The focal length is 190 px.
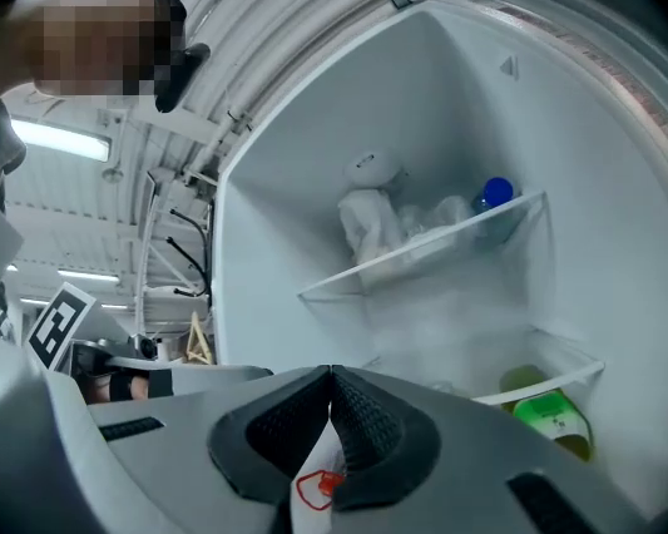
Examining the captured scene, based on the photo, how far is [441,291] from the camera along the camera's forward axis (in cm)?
43.9

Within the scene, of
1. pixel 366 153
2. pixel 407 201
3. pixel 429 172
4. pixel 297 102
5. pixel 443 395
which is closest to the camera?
pixel 443 395

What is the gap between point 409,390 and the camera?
72 millimetres

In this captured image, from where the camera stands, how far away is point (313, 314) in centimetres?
37.2

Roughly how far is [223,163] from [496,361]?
1894mm

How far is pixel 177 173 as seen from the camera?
1.463 meters

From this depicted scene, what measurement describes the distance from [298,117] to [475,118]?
0.269 metres

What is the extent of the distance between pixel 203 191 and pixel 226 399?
204.7 centimetres

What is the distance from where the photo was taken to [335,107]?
23.6 centimetres

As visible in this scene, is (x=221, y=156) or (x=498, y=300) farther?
(x=221, y=156)

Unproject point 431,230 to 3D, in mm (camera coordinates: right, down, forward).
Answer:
(154, -59, 278)

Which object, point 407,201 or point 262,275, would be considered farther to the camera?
point 407,201

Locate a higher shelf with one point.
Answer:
[425, 245]

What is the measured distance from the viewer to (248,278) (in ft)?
0.938

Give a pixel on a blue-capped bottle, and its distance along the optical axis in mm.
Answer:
(496, 192), 207 mm

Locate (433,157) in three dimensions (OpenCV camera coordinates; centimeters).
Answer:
(20.8, -23.1, 34.1)

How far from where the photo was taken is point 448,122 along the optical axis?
0.858ft

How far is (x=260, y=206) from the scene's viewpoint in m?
0.357

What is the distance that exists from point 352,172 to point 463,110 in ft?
0.745
